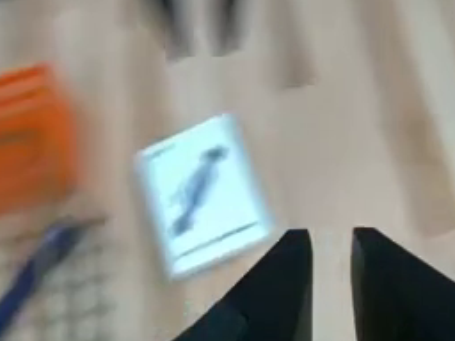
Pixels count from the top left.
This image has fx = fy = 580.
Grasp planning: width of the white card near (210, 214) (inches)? 3.5 inches
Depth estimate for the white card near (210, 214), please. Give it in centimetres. 45.9 centimetres
